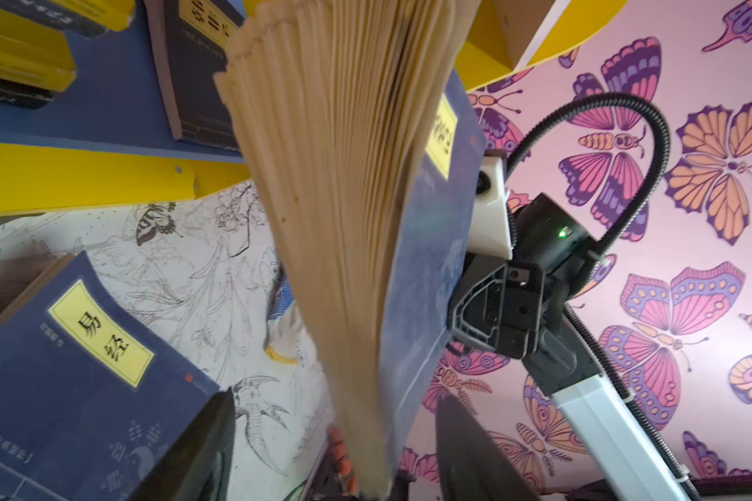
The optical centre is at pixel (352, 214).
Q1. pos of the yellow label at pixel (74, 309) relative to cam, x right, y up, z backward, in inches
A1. [-7.6, -2.7, -10.5]

